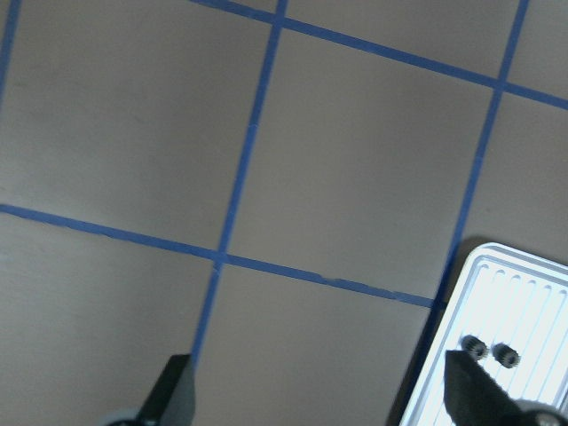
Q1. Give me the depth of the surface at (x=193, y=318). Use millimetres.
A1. about 425mm

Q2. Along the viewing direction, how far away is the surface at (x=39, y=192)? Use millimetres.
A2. about 396mm

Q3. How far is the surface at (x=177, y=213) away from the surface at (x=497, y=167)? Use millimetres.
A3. about 332mm

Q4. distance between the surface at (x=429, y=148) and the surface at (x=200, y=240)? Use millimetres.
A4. about 252mm

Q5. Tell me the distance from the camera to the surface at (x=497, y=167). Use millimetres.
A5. about 429mm

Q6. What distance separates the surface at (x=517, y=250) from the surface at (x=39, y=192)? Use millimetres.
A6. about 490mm

